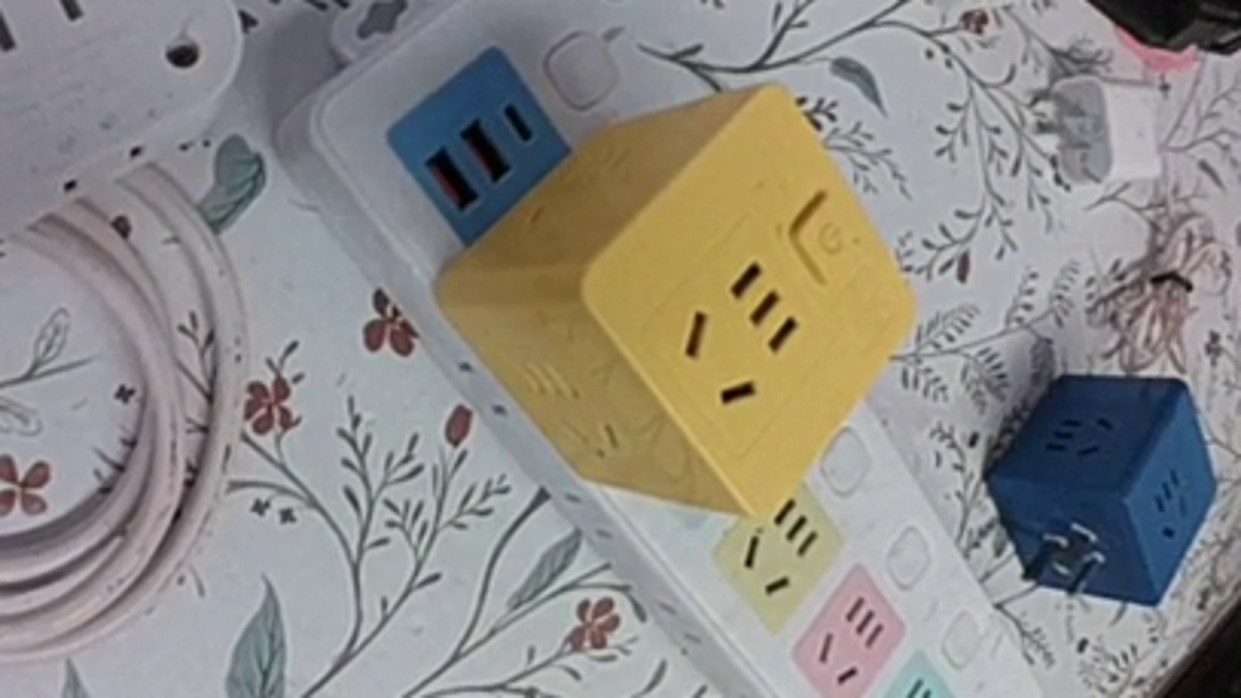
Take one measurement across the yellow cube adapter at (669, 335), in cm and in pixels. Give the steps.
Actual size: about 7.6 cm
Edge pixels: (552, 438), (847, 182)
Size in the image = sqrt((847 - 552)^2 + (438 - 182)^2) = 391 px
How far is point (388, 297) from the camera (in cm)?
23.4
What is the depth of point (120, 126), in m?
0.155
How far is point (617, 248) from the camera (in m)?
0.164
